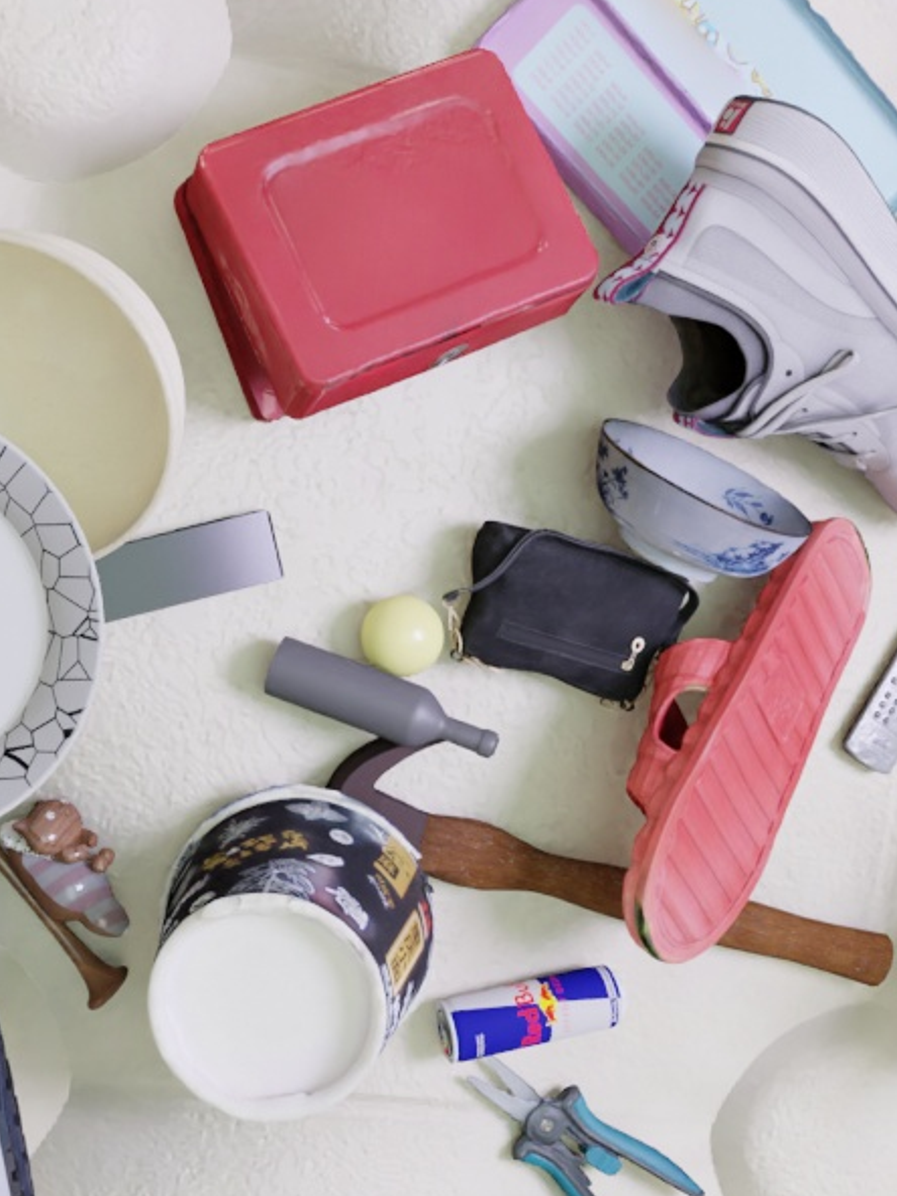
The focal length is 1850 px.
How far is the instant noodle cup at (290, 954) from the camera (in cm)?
83.9
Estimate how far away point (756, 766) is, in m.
0.893
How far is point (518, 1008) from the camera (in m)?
0.921
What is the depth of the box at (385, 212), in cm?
84.4
